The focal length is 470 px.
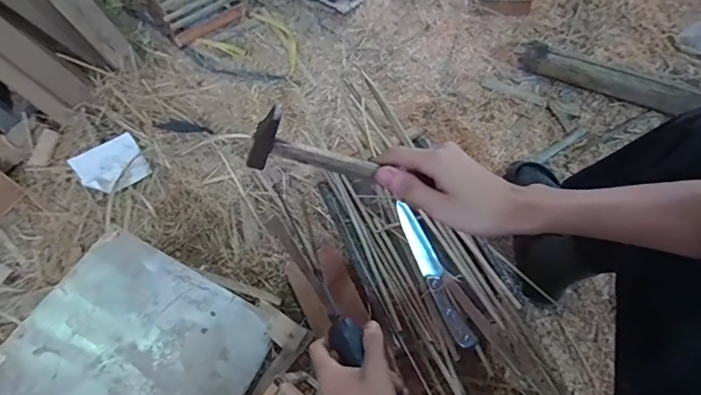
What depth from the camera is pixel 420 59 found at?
105.0 cm

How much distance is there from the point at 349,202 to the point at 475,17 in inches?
25.99

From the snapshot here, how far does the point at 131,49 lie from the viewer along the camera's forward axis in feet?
3.394

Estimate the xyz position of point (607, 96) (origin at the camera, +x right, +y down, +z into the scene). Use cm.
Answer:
(53.9, -21.1, 96.4)

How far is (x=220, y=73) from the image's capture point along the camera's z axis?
1.079 meters

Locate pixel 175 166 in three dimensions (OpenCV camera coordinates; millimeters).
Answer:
(-369, -66, 993)

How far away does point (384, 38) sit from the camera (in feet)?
3.587

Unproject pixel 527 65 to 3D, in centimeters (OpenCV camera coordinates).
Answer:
(38.2, -28.5, 99.6)

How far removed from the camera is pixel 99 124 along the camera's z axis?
3.324ft

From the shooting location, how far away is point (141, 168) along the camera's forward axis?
3.263 ft

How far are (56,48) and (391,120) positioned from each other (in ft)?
2.509

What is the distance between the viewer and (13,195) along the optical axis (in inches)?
38.50

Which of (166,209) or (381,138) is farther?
(166,209)

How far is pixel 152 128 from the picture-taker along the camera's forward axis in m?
1.020

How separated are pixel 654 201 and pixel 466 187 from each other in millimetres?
144

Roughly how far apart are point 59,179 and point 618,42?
124.4 centimetres

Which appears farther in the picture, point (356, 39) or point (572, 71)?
point (356, 39)

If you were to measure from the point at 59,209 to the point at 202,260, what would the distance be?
1.119ft

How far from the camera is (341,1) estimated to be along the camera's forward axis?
3.623 feet

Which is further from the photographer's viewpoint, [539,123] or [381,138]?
[539,123]

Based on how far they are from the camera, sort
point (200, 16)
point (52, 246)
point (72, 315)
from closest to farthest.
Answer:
1. point (72, 315)
2. point (52, 246)
3. point (200, 16)

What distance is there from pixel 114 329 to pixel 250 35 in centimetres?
72.0

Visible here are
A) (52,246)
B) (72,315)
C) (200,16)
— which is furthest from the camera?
(200,16)
